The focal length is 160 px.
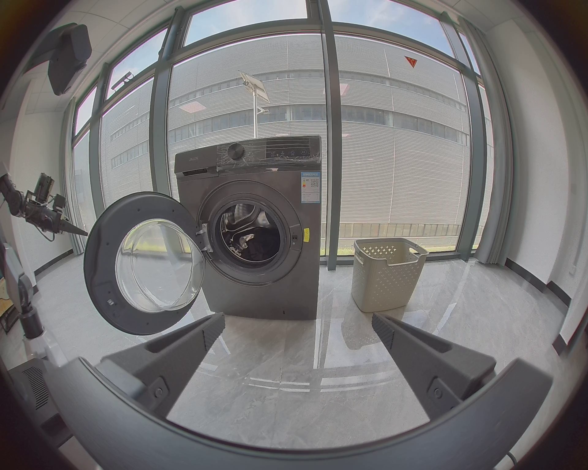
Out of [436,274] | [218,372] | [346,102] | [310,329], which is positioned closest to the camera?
[218,372]

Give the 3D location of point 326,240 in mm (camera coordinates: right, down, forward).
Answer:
(243, 44, 1212)

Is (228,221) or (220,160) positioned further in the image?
(228,221)

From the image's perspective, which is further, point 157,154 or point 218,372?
point 157,154

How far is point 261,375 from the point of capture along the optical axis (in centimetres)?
48.3

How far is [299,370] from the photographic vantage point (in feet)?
1.667

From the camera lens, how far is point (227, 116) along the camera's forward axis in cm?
98.8

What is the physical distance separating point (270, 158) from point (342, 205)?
78.8 cm

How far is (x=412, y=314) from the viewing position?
27.76 inches

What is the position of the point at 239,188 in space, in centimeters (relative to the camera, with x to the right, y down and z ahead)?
(-20.0, -16.8, 54.9)

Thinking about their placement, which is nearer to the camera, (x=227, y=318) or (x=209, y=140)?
(x=227, y=318)

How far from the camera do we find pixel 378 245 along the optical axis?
0.892 metres

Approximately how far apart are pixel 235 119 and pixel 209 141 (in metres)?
0.264

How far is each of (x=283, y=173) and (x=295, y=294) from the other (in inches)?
20.02

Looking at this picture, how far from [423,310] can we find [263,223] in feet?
3.290

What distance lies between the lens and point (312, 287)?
26.40 inches

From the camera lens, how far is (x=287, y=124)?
3.300 ft

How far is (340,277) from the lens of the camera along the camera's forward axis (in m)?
1.113

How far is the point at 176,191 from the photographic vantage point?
122.2 centimetres

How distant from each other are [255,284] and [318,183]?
0.499m

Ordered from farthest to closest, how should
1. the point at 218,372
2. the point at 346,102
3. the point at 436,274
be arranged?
the point at 436,274
the point at 346,102
the point at 218,372

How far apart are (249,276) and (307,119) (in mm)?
1101

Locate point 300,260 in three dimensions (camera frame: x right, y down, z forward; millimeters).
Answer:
(24, 100, 629)
